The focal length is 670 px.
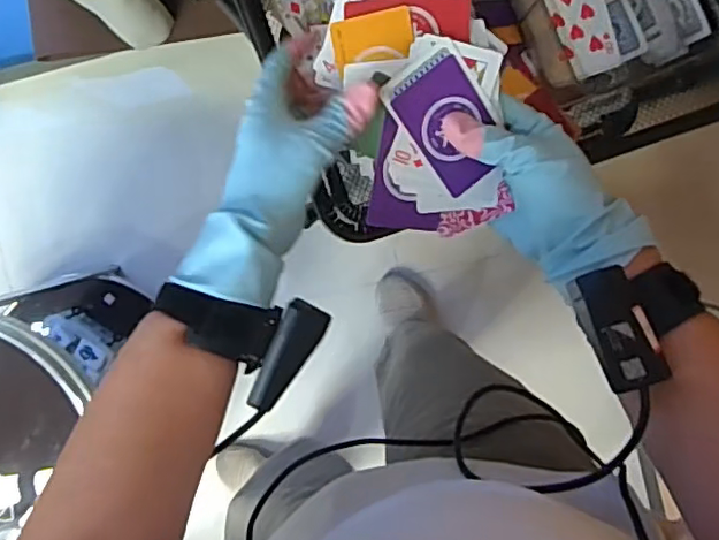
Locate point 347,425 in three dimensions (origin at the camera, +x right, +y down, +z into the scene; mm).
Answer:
(-25, 302, 1343)

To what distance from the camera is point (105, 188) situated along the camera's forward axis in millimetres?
1448

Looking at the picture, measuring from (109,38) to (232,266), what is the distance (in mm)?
1004

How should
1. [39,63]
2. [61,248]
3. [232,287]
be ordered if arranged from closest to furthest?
[232,287] → [39,63] → [61,248]

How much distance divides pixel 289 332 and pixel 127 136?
3.907 feet

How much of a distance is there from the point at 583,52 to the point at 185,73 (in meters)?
1.118

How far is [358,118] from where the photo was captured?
415 mm

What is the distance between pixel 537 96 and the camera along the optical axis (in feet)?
2.003

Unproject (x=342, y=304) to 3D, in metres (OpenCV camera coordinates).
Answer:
(-0.036, 0.067, 1.332)

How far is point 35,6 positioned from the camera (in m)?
1.157

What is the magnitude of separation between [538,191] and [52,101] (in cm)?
127.5

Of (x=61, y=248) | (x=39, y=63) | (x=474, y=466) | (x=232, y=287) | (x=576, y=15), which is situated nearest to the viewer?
(x=232, y=287)

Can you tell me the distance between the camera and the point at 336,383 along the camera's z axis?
1344mm

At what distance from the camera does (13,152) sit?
1368 mm

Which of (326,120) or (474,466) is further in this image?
(474,466)

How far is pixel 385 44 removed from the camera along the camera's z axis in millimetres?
429

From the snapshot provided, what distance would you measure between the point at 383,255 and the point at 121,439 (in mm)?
1005

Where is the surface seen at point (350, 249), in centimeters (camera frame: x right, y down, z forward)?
(-2.0, -4.2, 131.6)

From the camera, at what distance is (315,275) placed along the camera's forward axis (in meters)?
1.324

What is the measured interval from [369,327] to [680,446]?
931 mm

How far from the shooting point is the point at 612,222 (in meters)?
0.435

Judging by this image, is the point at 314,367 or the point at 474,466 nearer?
the point at 474,466

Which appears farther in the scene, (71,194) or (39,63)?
(71,194)
